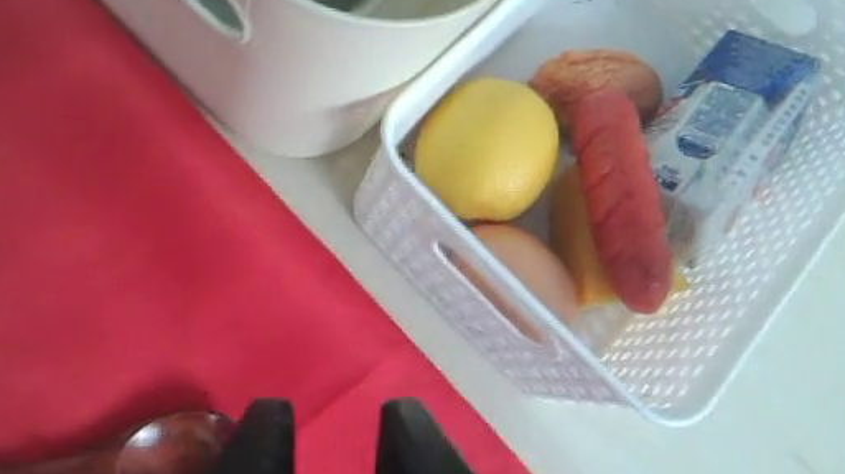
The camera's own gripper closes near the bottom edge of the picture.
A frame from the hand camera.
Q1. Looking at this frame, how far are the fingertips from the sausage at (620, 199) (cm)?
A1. Around 23.2 cm.

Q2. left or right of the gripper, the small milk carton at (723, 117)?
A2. Right.

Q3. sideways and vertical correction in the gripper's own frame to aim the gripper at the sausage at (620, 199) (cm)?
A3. 11.3 cm right, 2.6 cm down.

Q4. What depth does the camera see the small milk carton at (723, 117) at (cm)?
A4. Around 34.6 cm.

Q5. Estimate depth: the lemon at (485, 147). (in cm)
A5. Around 32.0 cm.

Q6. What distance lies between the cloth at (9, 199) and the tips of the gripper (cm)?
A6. Around 24.3 cm.

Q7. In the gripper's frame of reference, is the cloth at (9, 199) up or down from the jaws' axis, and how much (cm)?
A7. 2.6 cm down.

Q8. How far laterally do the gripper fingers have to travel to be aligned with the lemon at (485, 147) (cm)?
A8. 6.1 cm right.

